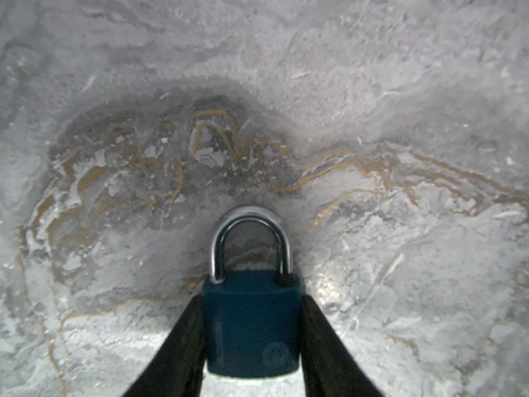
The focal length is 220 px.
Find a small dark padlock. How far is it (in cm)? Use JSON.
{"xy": [251, 300], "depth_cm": 8.2}
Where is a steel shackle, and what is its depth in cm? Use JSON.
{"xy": [244, 213], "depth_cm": 8.7}
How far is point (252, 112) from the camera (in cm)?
8.4
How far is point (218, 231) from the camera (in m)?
0.09
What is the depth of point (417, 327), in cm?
9.7
